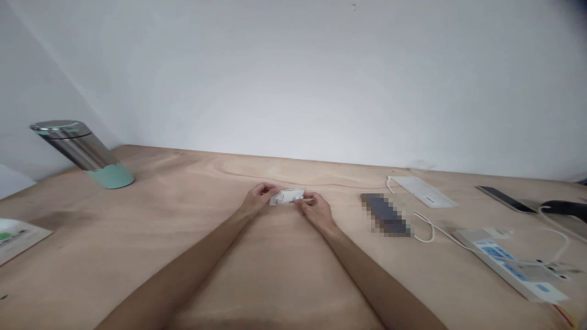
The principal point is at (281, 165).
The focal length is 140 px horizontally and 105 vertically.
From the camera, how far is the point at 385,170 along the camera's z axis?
2.328ft

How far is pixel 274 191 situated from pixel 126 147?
2.271 feet

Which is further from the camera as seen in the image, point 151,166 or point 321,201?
point 151,166

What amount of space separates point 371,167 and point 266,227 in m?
0.632

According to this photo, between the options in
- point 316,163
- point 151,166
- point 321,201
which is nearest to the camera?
point 321,201

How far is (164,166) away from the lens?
1.628ft

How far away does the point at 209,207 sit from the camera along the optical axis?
1.280 feet

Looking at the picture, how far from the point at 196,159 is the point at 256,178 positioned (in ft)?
0.856

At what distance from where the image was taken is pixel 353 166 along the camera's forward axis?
70.8 centimetres

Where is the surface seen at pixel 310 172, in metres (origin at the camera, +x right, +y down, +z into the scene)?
(0.119, 0.038, 0.594)

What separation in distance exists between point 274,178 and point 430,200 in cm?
59.8

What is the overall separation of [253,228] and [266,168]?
294 millimetres

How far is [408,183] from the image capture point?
2.026 ft

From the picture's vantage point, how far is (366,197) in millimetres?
510

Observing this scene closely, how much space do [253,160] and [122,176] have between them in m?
0.391

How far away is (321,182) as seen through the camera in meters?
0.553

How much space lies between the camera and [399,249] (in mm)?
349

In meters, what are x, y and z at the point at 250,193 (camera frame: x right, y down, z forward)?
(-0.080, 0.093, 0.370)

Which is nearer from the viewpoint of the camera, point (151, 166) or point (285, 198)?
point (285, 198)

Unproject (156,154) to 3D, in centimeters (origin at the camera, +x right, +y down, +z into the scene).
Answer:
(-49.3, -6.0, 56.8)

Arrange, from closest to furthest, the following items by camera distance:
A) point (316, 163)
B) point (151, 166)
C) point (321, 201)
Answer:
point (321, 201)
point (151, 166)
point (316, 163)

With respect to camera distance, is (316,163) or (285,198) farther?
(316,163)

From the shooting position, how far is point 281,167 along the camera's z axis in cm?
59.4
